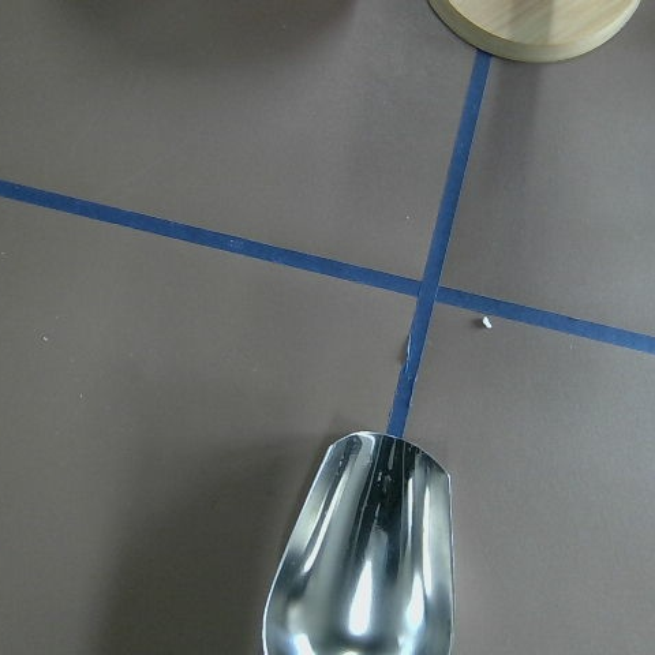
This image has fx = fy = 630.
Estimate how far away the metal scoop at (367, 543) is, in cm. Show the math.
True span ≈ 9.2 cm
Edges: (287, 543), (452, 543)
Span in the image = 452 − 287 = 165 px
Depth = focal length × true span ÷ span in the image = 630 × 9.2 ÷ 165 = 35.1 cm
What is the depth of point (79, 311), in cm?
37.7
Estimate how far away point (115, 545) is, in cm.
36.1
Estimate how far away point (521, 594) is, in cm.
36.0
